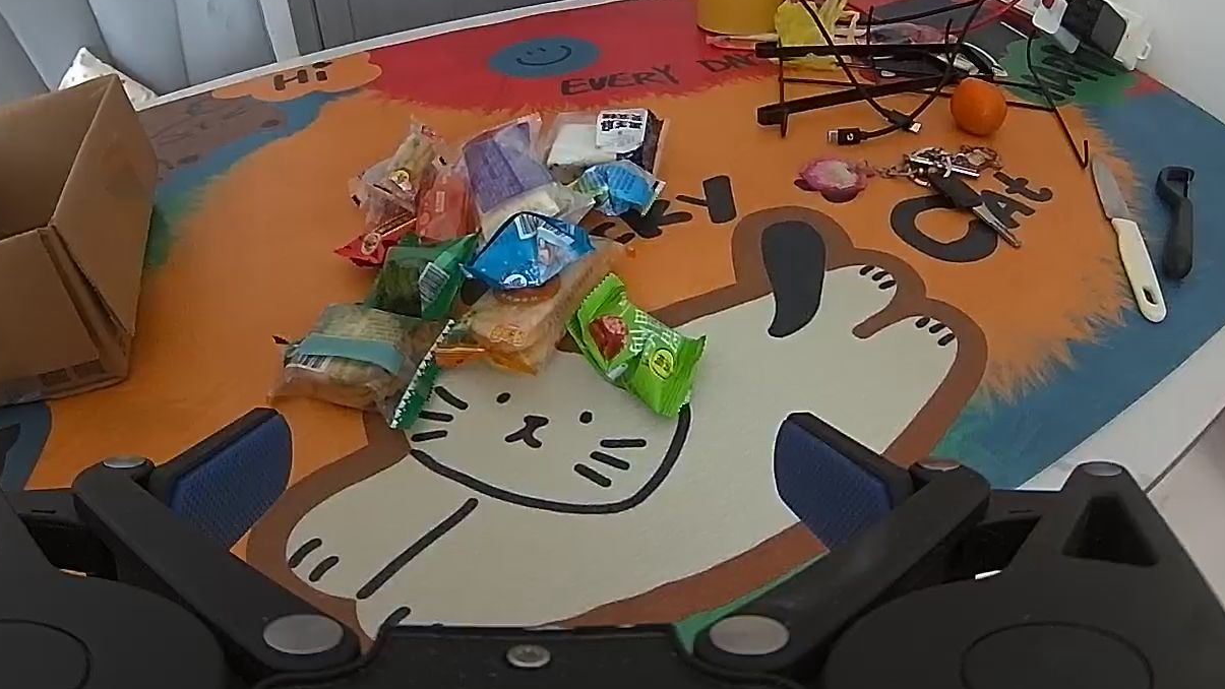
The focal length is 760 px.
> What is the distance between the camera and the knife at x=1127, y=233? Give it in millimeters. Roughly is fine.
357 mm
> What's the end-to-end length of the green packet at x=632, y=346? Give it in millimeters. Roughly is fine.
59 mm
> What is the distance between the green packet at x=632, y=346 and the black peeler at x=1177, y=225, measured point to point? Give it in millimeters. Roughly is fine.
365 mm
